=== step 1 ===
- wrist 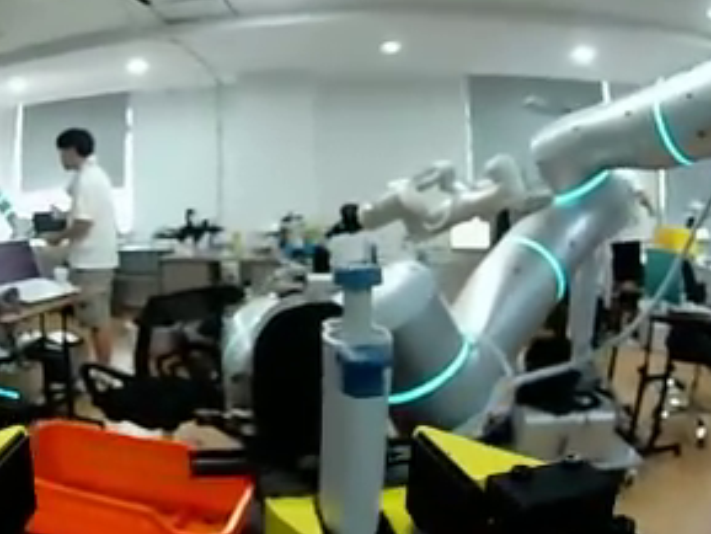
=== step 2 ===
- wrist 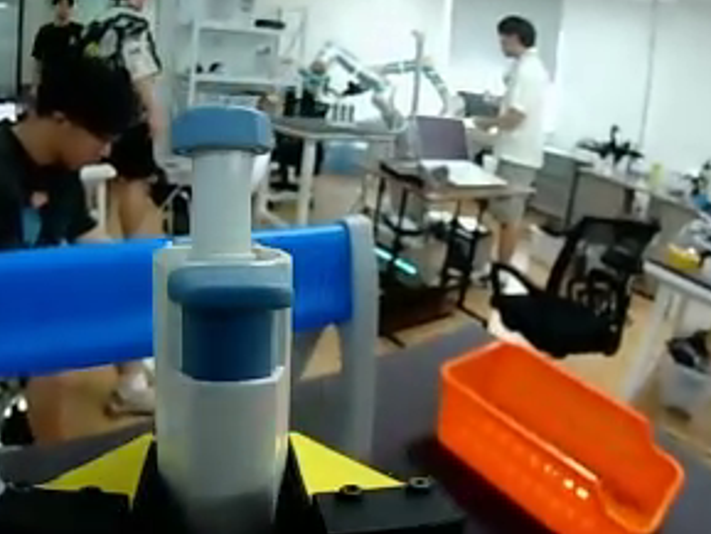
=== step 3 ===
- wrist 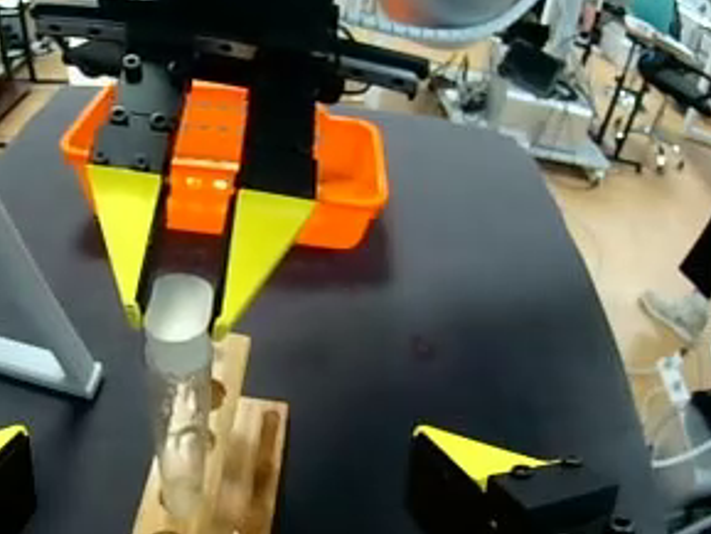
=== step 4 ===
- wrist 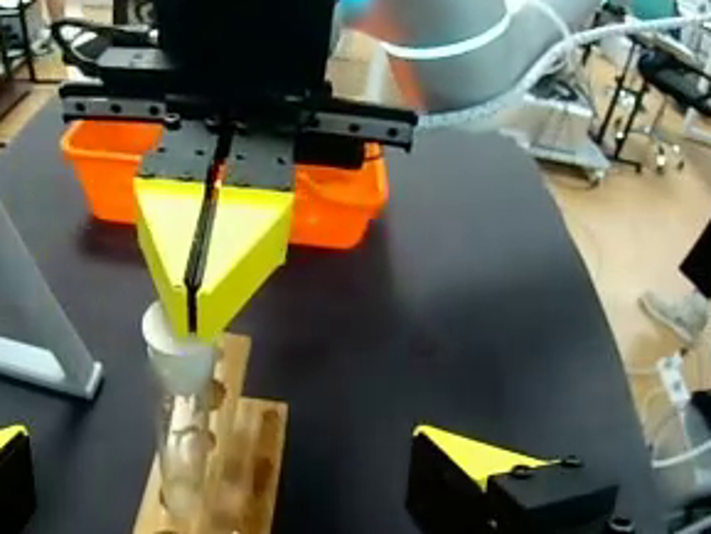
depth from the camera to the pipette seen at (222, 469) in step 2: 0.08 m
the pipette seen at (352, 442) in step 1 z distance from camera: 0.18 m
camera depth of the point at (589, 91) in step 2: 4.86 m
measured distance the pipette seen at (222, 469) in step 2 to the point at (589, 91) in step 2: 5.70 m
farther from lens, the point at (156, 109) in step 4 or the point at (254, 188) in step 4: the point at (156, 109) in step 4
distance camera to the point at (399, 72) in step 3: 0.17 m
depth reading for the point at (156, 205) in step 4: 0.14 m
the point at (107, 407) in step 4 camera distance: 0.33 m
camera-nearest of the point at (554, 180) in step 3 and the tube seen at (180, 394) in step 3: the tube seen at (180, 394) in step 3
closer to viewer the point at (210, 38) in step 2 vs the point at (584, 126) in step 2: the point at (210, 38) in step 2
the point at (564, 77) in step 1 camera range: 5.08 m
